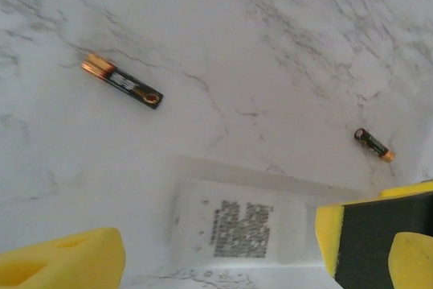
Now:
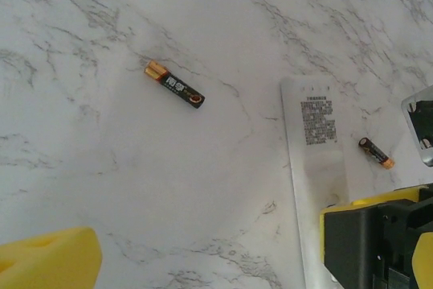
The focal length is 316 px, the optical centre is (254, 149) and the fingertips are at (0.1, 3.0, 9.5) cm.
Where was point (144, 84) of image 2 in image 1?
[84, 83]
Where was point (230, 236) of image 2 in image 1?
[203, 255]
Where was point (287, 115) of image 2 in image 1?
[268, 109]
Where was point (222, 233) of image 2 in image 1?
[193, 252]
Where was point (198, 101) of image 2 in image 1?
[154, 100]
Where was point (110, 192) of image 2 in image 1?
[50, 220]
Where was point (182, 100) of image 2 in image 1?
[135, 100]
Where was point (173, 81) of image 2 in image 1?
[120, 78]
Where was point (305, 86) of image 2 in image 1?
[290, 72]
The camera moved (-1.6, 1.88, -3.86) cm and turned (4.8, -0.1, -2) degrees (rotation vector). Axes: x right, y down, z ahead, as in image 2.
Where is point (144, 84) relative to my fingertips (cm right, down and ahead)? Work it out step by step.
Match in image 1: (84, 83)
Lens distortion: small
Corrected for the turn = (84, 83) rotated by (-4.8, 0.1, 2) degrees = (89, 105)
Disparity in x = 89 - 144 = -55 px
Pixels from centre = 89 - 254 = -165 px
Depth = (focal length * move right - pixels from centre * move ahead) / disparity = (316 * (-1.6) - (-165) * (-3.86)) / (-55) = (-505.6 - 636.9) / (-55) = -1142.5 / (-55) = 20.8 cm
Right of the camera = (x - centre x) * depth / focal length = (144 - 254) * 20.8 / 316 = -7.2 cm
Down from the camera = (y - centre y) * depth / focal length = (84 - 149) * 20.8 / 316 = -4.3 cm
Offset = (right, down, depth) - fingertips = (-7.2, -4.3, 20.8) - (0.1, 3.0, 9.5) = (-7.3, -7.3, 11.3) cm
Would closing now pinch that exact spot? no
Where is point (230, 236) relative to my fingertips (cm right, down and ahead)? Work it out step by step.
Match in image 1: (203, 255)
Lens distortion: small
Corrected for the turn = (203, 255) rotated by (-4.8, 0.1, 2) degrees = (198, 283)
Disparity in y = 283 - 236 = 47 px
Pixels from centre = 283 - 149 = 134 px
Depth = (focal length * move down - pixels from centre * move ahead) / disparity = (316 * 1.88 - 134 * (-3.86)) / 47 = (594.08 - (-517.24)) / 47 = 1111.32 / 47 = 23.6 cm
Right of the camera = (x - centre x) * depth / focal length = (230 - 254) * 23.6 / 316 = -1.8 cm
Down from the camera = (y - centre y) * depth / focal length = (236 - 149) * 23.6 / 316 = 6.5 cm
Offset = (right, down, depth) - fingertips = (-1.8, 6.5, 23.6) - (0.1, 3.0, 9.5) = (-1.9, 3.5, 14.1) cm
Would closing now pinch that exact spot? no
